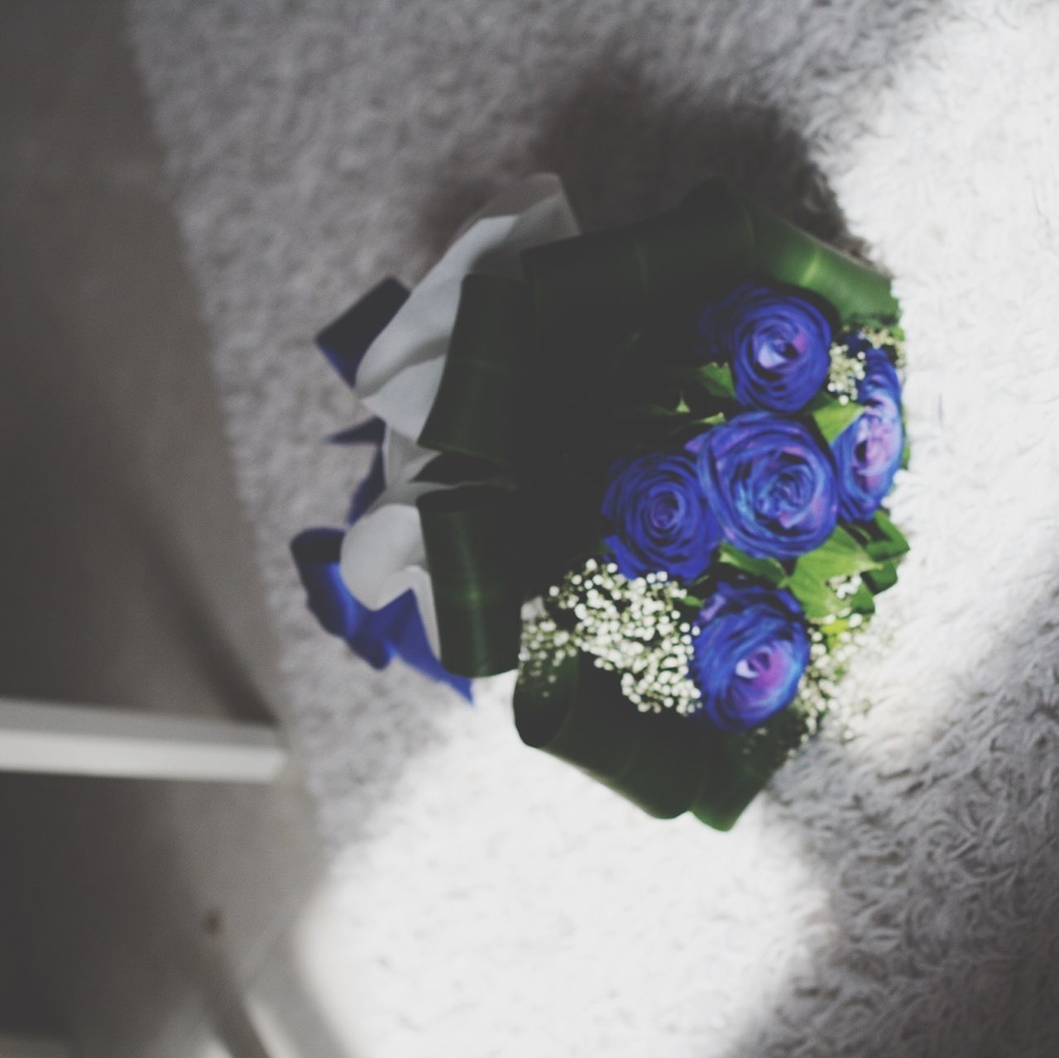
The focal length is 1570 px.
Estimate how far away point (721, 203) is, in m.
0.632
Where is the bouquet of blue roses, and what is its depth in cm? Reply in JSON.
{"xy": [627, 483], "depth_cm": 57.9}
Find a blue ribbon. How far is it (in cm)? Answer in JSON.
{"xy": [328, 543], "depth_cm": 72.7}
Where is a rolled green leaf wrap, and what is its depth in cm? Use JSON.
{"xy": [638, 744], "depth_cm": 62.0}
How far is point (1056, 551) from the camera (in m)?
0.700
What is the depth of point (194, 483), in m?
0.947
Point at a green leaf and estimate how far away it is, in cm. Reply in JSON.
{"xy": [476, 576], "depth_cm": 62.3}
